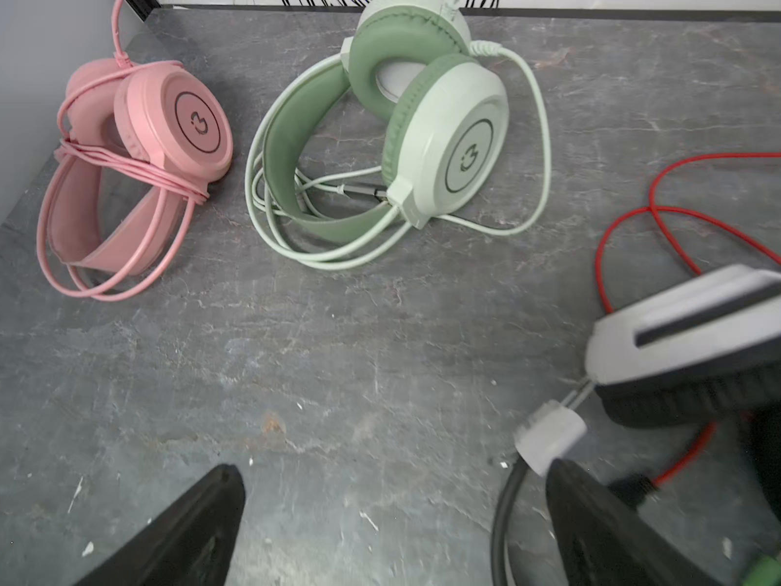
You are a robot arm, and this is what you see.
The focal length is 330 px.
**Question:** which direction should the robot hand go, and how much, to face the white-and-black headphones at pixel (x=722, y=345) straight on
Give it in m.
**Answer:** Right 0.131 metres and up 0.012 metres.

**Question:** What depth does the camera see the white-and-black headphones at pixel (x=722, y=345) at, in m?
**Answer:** Roughly 0.129 metres.

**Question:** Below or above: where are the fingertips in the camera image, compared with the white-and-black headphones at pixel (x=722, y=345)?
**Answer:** Below.

